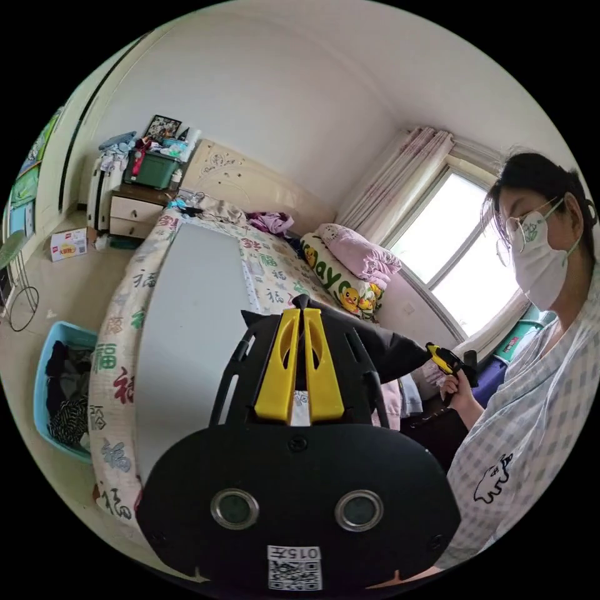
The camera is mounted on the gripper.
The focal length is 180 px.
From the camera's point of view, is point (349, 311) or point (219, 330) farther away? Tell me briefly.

Point (349, 311) is the farther one.

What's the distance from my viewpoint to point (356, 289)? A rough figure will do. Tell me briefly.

Around 129 cm.

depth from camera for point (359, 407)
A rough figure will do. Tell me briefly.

It's 6 cm away.

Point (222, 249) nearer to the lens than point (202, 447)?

No

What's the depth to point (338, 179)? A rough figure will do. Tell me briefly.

Close to 192 cm.

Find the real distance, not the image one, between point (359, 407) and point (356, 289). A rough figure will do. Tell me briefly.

Close to 130 cm.

